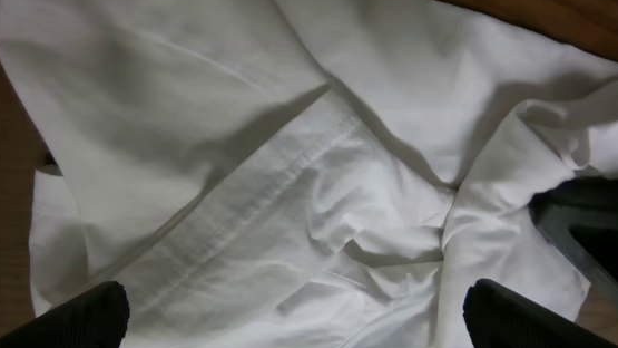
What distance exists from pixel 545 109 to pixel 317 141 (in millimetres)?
123

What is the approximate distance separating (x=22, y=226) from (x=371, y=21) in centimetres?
17.7

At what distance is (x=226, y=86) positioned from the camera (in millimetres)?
147

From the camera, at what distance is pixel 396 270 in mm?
203

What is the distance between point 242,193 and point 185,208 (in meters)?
0.025

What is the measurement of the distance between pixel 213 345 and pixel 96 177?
0.311 ft

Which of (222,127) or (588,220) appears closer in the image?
(222,127)

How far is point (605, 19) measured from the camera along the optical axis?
19.9cm

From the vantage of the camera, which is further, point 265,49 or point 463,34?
point 463,34

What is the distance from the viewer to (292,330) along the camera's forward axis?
19.3 cm

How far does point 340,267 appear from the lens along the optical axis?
186mm

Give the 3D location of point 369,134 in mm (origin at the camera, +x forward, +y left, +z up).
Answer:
(158, -26, 17)

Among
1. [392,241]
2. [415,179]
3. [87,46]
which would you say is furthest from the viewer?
[392,241]

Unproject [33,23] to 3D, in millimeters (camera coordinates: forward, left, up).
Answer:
(117, 92, 50)

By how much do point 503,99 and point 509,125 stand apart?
16 millimetres

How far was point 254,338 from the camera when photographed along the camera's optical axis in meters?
0.184

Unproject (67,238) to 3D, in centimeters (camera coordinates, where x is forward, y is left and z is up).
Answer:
(15.8, 10.9, -2.9)

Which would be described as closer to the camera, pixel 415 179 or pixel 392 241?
pixel 415 179

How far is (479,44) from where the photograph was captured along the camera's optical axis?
0.561 ft

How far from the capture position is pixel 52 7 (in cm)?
11.8

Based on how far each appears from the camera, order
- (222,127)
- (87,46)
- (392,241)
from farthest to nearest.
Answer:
(392,241) > (222,127) > (87,46)

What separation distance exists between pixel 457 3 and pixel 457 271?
13.9 cm

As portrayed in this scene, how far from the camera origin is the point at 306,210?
15.3 centimetres
